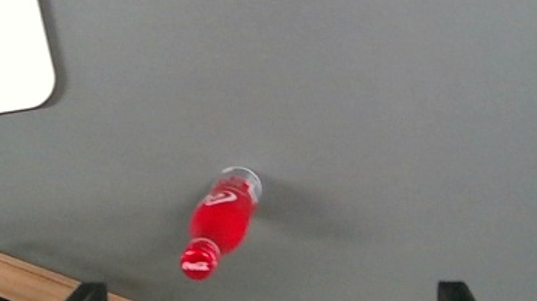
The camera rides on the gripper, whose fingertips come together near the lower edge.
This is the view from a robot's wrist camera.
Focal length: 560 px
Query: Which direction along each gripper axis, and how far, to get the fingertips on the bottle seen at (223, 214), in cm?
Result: It's 6.5 centimetres to the left, 10.0 centimetres down and 35.7 centimetres forward in the gripper's frame.
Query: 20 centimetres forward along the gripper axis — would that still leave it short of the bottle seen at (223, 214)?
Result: yep
